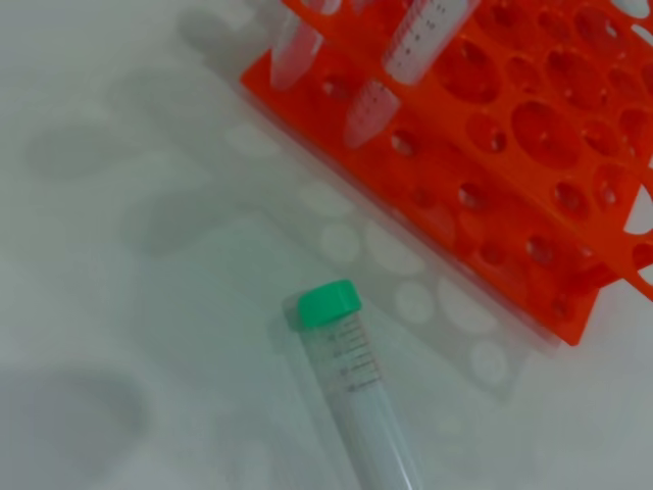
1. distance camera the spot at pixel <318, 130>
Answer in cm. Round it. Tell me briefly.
Its depth is about 24 centimeters.
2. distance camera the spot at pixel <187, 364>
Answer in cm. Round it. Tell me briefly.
19 centimeters.
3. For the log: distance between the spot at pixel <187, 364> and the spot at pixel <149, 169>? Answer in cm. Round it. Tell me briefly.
Straight line: 7 centimeters.
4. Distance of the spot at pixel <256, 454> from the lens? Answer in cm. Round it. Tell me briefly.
19 centimeters from the camera.
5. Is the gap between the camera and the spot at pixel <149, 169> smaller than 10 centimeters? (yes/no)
No
